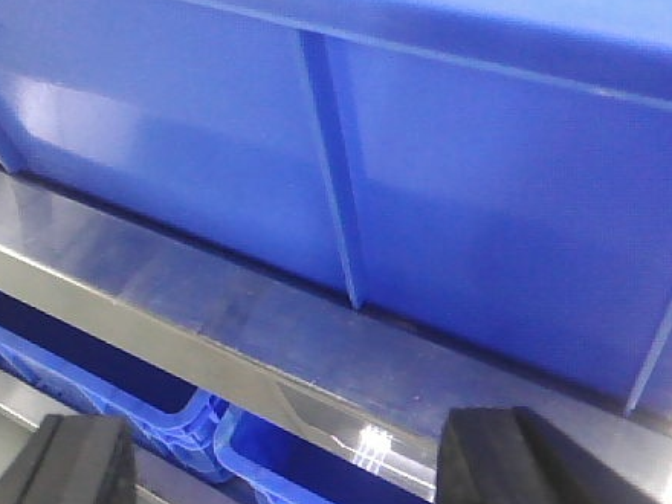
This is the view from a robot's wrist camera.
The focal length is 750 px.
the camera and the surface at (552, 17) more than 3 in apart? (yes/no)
yes
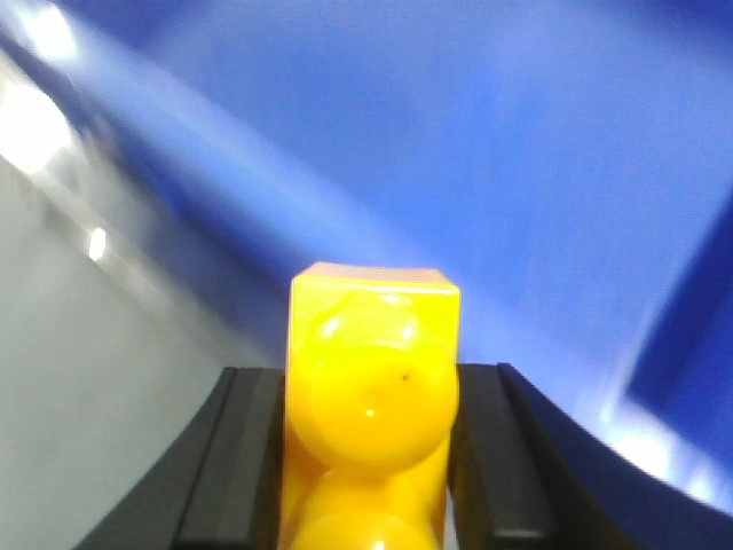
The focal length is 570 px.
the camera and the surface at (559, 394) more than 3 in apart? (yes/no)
yes
